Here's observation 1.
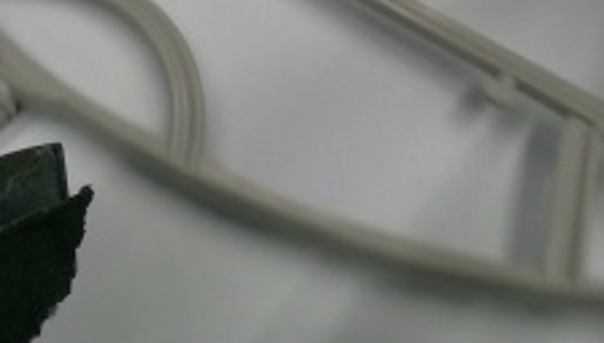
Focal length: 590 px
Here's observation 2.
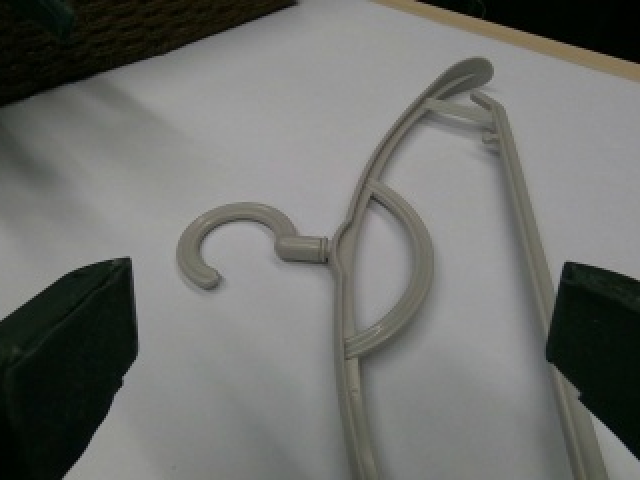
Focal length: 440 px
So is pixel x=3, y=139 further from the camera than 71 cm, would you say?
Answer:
no
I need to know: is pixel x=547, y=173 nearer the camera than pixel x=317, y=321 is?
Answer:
no
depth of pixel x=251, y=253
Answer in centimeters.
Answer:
about 24.2 cm
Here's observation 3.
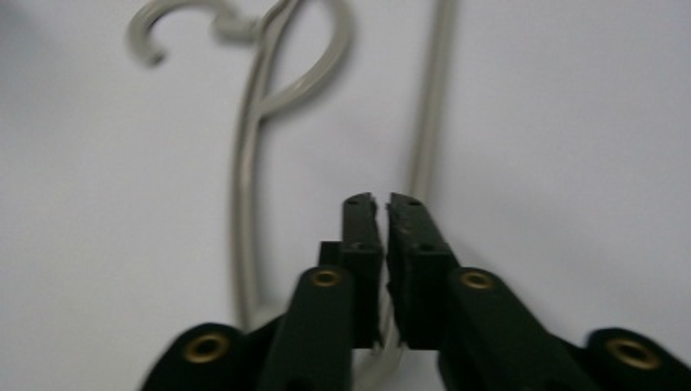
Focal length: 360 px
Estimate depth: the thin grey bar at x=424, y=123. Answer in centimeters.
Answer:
about 19.1 cm
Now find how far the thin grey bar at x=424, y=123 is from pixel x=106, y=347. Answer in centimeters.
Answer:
about 18.2 cm
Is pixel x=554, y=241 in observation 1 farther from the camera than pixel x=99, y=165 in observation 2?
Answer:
no
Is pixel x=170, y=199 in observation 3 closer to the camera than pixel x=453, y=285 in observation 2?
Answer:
yes
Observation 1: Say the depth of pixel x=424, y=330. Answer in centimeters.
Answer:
about 16.2 cm
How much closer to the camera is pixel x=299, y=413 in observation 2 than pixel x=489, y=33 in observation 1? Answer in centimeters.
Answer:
3.1 cm
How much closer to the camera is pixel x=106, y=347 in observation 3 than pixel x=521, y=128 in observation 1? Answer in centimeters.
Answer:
4.7 cm
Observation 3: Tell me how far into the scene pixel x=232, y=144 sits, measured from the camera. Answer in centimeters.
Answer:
about 18.8 cm
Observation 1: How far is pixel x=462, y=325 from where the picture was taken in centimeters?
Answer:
about 16.4 cm
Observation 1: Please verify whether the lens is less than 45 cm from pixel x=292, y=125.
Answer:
yes
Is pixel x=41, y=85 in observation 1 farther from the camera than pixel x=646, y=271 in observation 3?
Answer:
yes
